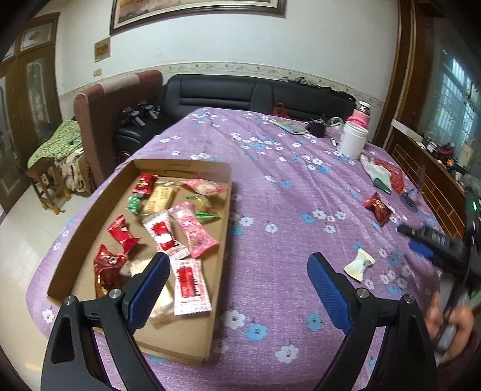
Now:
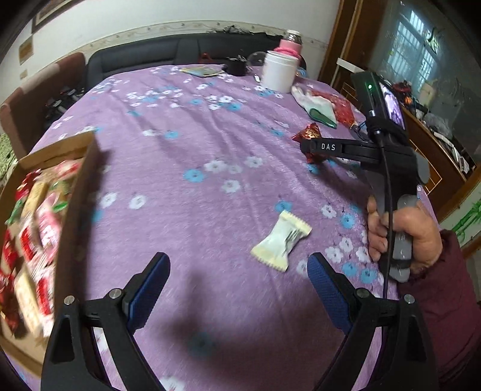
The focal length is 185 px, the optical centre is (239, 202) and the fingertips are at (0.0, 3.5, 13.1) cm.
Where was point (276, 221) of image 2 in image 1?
[356, 254]
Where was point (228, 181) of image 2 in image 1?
[328, 226]
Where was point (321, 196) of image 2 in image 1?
[379, 243]
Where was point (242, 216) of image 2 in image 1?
[337, 249]
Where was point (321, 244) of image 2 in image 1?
[377, 272]
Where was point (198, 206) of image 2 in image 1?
[312, 239]
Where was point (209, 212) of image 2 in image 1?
[319, 243]
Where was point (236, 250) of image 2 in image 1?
[334, 267]
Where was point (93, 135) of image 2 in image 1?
[230, 167]
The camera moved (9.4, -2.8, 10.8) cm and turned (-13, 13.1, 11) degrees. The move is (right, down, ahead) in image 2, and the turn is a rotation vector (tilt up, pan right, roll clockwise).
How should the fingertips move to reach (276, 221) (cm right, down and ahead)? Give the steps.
Same point in image 1: (356, 254)
Lens distortion: too large to triangulate
Estimated depth ≈ 18.7 cm
Right of the camera = (x - centre x) * depth / focal length = (276 - 239) * 18.7 / 185 = 3.7 cm
Down from the camera = (y - centre y) * depth / focal length = (221 - 202) * 18.7 / 185 = 1.9 cm
From the fingertips = (right, down, depth) - fingertips = (3.7, 1.9, 18.7) - (0.0, 3.5, 13.1) = (3.7, -1.6, 5.6) cm
Between the fingers? no
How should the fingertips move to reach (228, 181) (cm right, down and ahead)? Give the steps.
Same point in image 1: (328, 226)
Lens distortion: too large to triangulate
Estimated depth ≈ 21.1 cm
Right of the camera = (x - centre x) * depth / focal length = (228 - 239) * 21.1 / 185 = -1.3 cm
Down from the camera = (y - centre y) * depth / focal length = (181 - 202) * 21.1 / 185 = -2.4 cm
From the fingertips = (right, down, depth) - fingertips = (-1.3, -2.4, 21.1) - (0.0, 3.5, 13.1) = (-1.3, -5.9, 8.0) cm
Between the fingers? no
